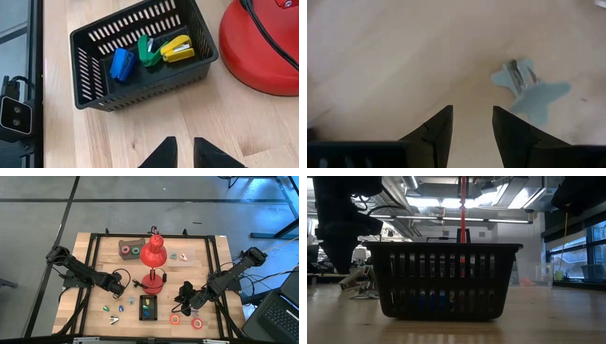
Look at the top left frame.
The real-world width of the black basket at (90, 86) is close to 104 millimetres.
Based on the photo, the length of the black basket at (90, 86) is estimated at 151 millimetres.
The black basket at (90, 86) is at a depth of 272 millimetres.
